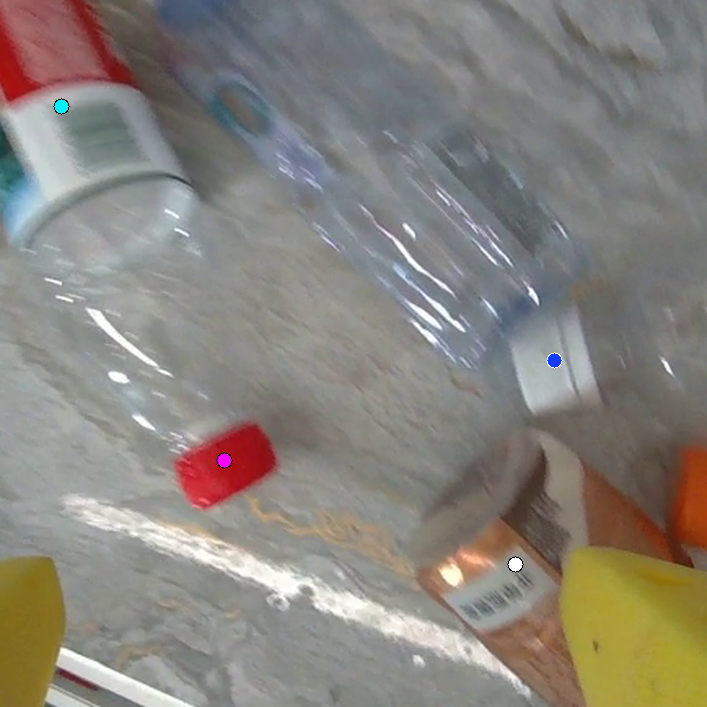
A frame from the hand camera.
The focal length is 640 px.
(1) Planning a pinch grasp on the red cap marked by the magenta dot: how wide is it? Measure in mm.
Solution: It measures about 18 mm.
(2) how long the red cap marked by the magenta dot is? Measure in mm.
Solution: I make the red cap marked by the magenta dot about 32 mm.
